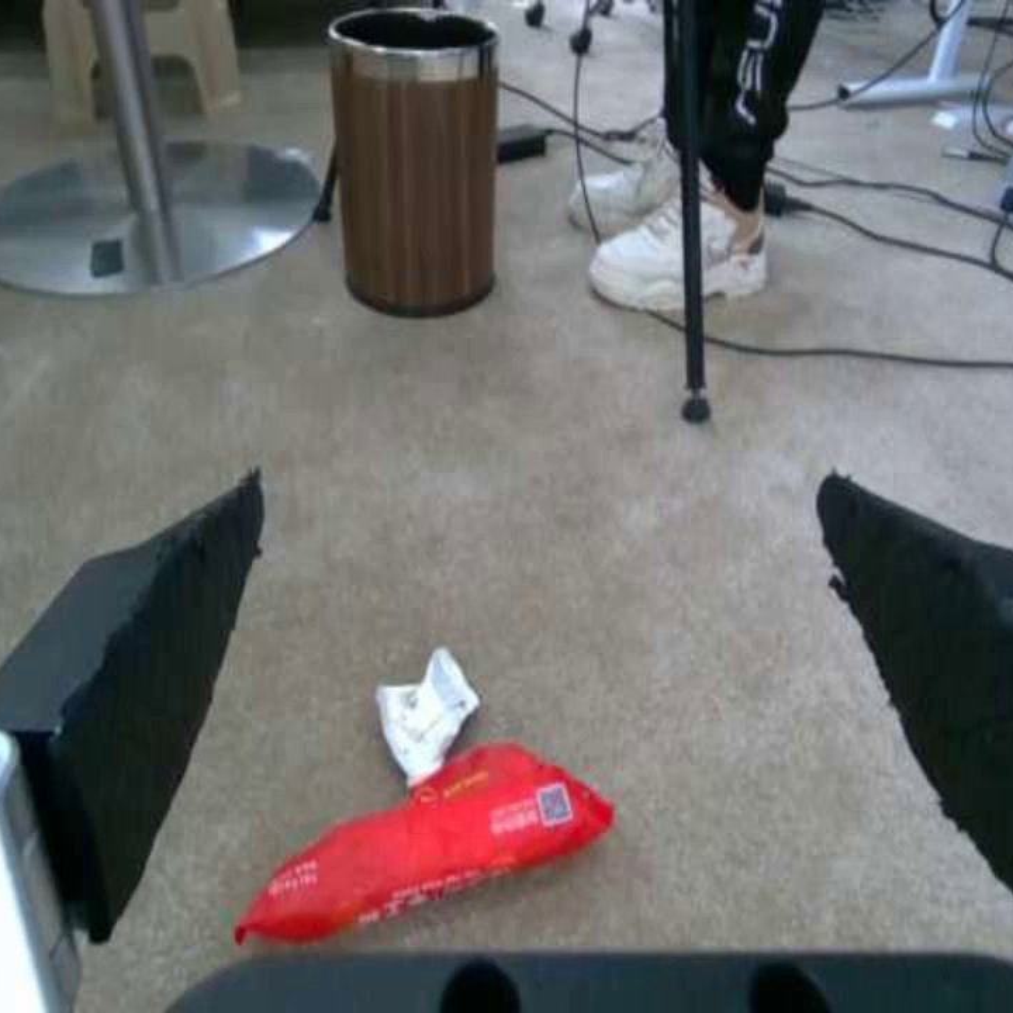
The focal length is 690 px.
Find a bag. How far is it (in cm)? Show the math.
Pixel: (432, 844)
Endpoints: (264, 888), (581, 782)
Apparent span = √((581 − 264)² + (888 − 782)²) = 334 px
True span ≈ 21.2 cm
Depth = focal length × true span ÷ apparent span = 690 × 21.2 ÷ 334 = 43.8 cm
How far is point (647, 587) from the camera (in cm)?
64.0
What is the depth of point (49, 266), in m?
1.018
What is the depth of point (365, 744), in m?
0.525
